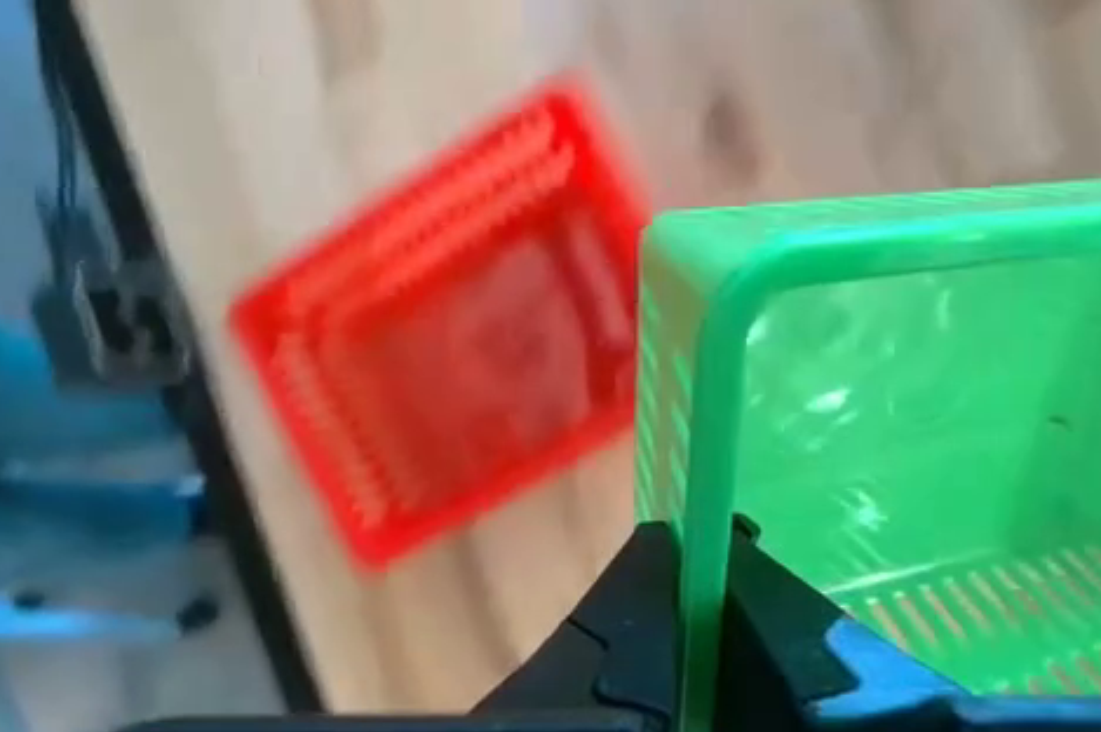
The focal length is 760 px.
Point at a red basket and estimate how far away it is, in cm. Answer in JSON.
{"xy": [437, 336], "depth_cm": 31.8}
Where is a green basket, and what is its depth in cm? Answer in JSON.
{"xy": [1001, 385], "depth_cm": 15.6}
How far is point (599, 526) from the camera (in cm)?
31.2
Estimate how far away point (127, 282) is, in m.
0.31
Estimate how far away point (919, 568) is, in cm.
16.9
